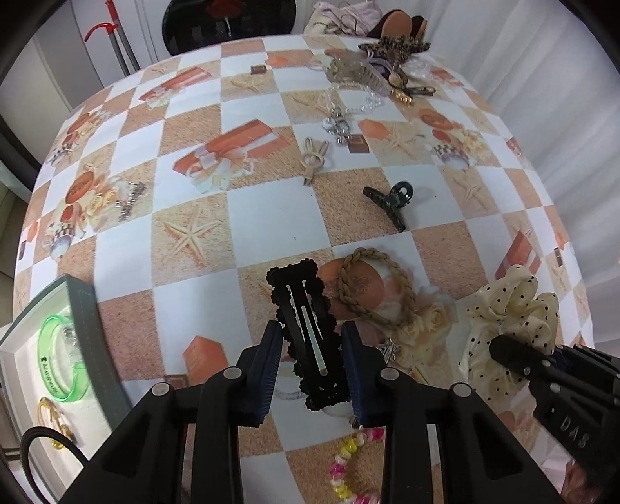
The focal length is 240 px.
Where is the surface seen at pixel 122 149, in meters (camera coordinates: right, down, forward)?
(-0.206, -0.117, 0.189)

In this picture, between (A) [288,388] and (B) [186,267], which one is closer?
(A) [288,388]

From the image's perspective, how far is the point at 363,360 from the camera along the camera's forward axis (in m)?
0.086

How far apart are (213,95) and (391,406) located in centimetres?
31.2

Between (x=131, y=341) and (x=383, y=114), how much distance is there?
12.50 inches

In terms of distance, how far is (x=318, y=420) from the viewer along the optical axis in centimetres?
12.7

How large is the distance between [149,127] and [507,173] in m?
0.442

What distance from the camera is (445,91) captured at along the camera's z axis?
281mm

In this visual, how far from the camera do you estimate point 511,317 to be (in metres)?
0.120

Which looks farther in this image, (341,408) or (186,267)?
(186,267)

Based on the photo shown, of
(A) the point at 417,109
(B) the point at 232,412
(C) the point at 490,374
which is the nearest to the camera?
(B) the point at 232,412

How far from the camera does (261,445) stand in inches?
4.61

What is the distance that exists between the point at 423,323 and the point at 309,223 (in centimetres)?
11.0

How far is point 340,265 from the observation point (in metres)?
0.163

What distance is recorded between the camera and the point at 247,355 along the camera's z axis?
90 millimetres

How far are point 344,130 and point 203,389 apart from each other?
0.230 metres

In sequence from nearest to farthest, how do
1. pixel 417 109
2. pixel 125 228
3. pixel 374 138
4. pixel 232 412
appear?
1. pixel 232 412
2. pixel 125 228
3. pixel 374 138
4. pixel 417 109

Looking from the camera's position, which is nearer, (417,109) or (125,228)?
(125,228)

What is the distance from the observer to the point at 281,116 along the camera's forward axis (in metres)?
0.213

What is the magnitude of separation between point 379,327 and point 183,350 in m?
0.133

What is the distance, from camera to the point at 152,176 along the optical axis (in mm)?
179

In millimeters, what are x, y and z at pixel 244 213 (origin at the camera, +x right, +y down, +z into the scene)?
(-48, -29, 172)

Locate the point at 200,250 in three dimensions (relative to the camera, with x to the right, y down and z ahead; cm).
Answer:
(-7.8, -0.2, 16.0)
